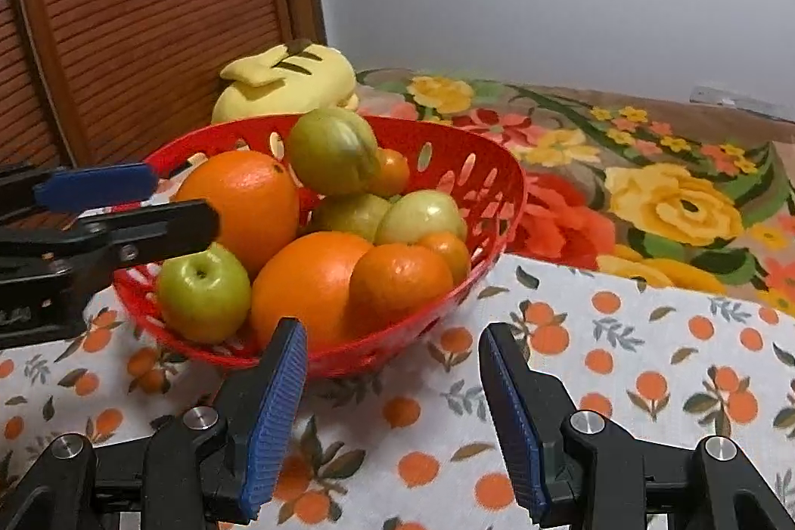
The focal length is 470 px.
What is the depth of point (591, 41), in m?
1.787
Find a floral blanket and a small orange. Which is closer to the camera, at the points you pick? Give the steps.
Floral blanket: at (709, 199), depth ≈ 81.5 cm
Small orange: at (394, 281), depth ≈ 19.5 cm
Depths: 19.5 < 81.5
Closer: small orange
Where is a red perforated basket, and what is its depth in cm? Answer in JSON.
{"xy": [478, 172], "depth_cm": 29.6}
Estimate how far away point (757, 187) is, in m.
0.822
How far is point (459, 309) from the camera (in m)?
0.305
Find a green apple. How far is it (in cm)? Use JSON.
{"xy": [205, 291], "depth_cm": 20.4}
